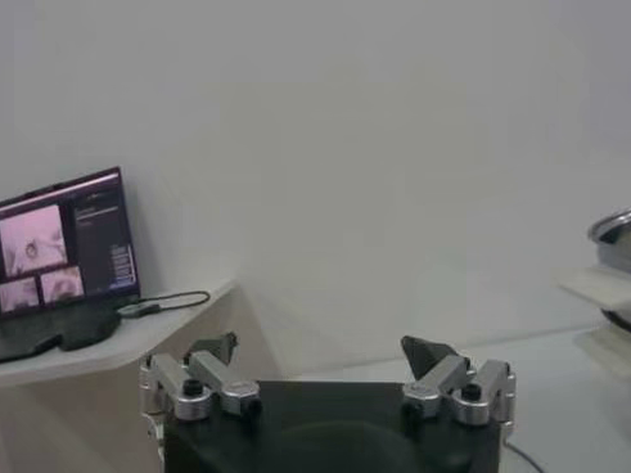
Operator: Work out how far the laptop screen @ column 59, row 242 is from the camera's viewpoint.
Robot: 33.2 in
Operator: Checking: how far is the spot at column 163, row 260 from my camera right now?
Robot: 33.1 in
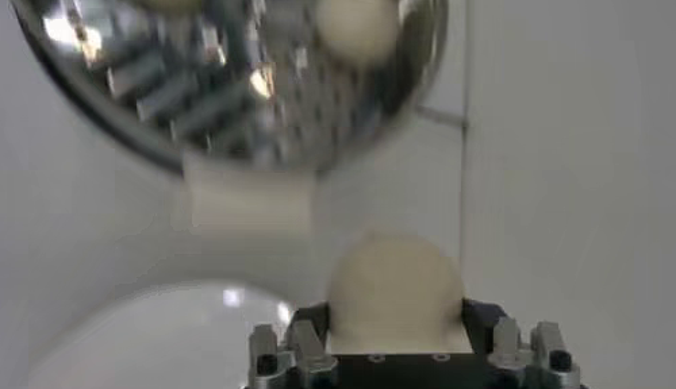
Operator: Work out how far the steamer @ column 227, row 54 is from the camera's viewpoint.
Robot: 14.1 in
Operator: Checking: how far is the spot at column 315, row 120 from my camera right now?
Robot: 15.0 in
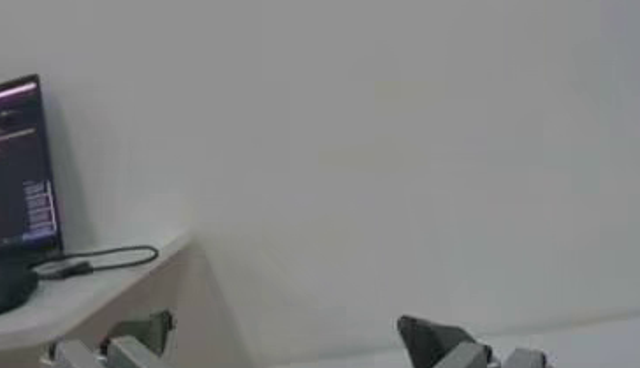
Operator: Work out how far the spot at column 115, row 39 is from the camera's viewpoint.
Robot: 31.2 in
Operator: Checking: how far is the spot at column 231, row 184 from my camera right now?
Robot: 31.0 in
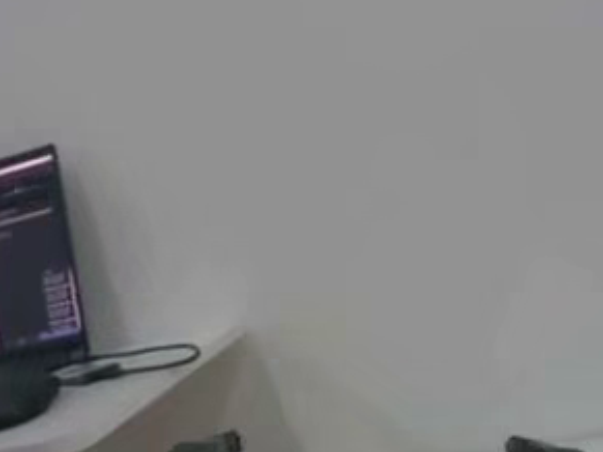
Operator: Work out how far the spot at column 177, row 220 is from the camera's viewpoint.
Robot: 33.2 in
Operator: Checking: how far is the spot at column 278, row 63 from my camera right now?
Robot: 31.3 in
